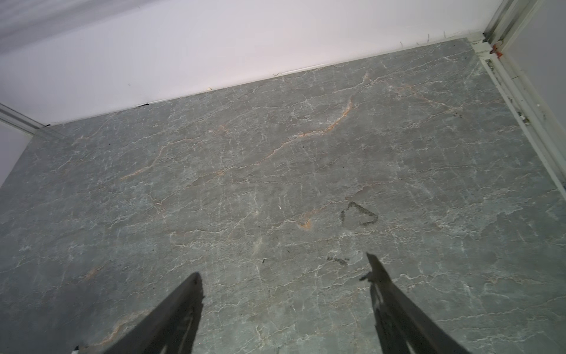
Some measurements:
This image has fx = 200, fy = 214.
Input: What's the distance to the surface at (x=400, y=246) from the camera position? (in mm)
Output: 250 millimetres, roughly.
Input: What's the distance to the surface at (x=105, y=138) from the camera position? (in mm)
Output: 488 millimetres, roughly.
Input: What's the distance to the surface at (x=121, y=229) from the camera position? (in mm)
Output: 363 millimetres, roughly.
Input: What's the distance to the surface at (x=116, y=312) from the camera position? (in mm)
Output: 301 millimetres, roughly.
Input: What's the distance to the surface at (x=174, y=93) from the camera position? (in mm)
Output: 494 millimetres, roughly.
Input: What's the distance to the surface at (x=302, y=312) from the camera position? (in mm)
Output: 245 millimetres, roughly.
